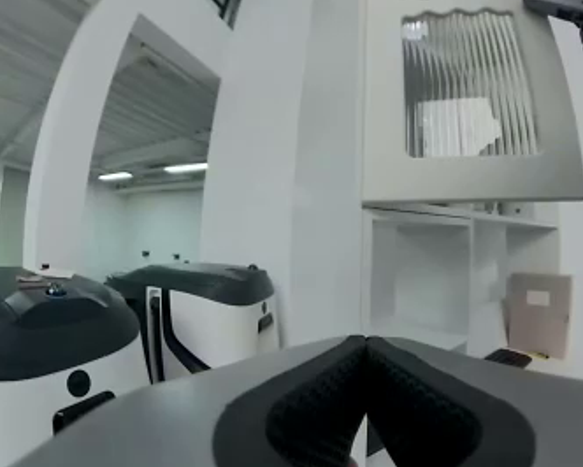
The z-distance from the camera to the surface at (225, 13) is 6 feet.
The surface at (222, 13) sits 6 feet from the camera.
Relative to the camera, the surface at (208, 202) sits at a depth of 6 feet.
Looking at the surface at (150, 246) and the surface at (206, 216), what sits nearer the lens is the surface at (206, 216).
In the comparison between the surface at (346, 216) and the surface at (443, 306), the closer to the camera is the surface at (346, 216).
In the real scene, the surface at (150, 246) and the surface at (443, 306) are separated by 23 feet, point to point.
